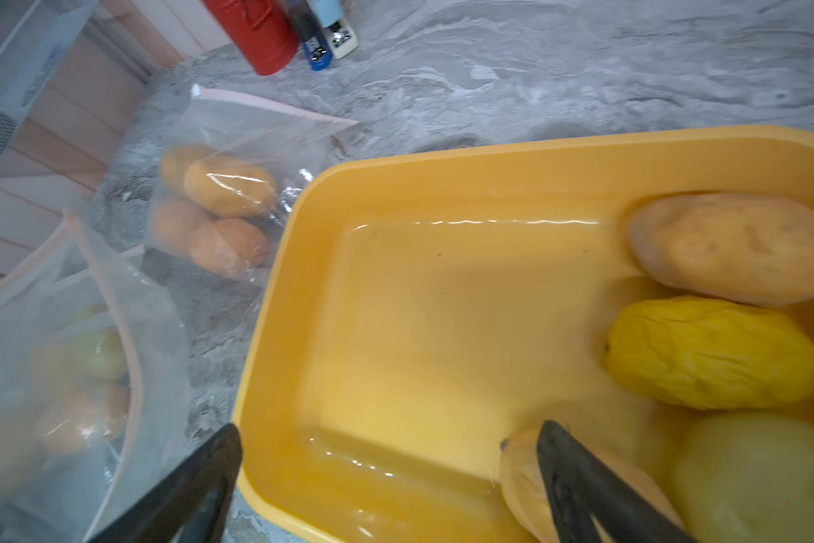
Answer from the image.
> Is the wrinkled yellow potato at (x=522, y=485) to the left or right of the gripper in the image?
right
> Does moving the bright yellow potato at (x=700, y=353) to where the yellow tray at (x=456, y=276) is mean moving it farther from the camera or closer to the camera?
farther
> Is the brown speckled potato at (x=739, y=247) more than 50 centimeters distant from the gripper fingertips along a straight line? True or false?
false
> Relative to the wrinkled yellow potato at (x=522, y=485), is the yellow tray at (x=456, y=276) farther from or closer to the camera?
farther
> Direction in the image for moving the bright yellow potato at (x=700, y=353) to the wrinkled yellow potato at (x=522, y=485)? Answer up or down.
down
